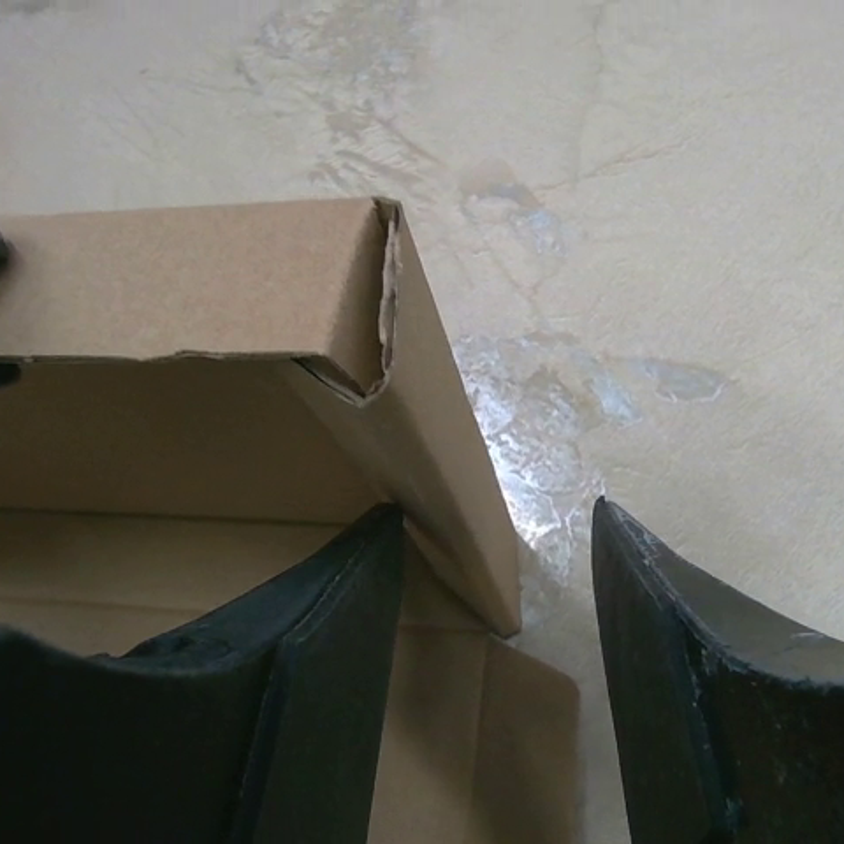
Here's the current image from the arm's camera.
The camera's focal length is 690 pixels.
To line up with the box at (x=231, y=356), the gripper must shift left.
